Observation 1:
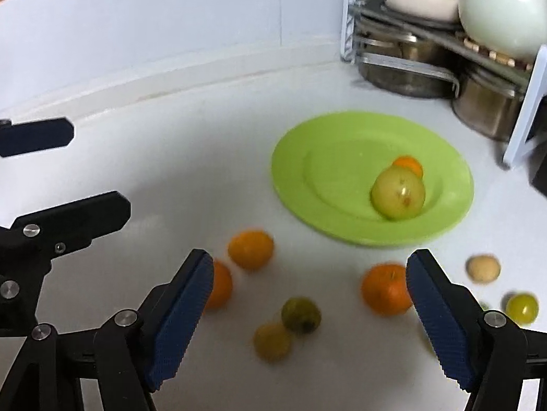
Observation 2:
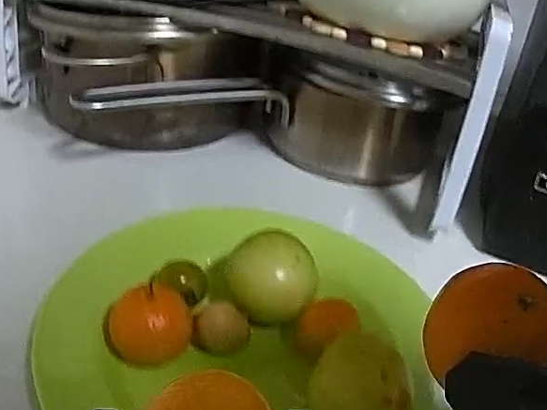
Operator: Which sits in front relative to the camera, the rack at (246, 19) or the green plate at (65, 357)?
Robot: the green plate
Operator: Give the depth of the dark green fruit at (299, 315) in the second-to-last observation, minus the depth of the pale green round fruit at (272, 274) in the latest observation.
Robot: -0.093 metres
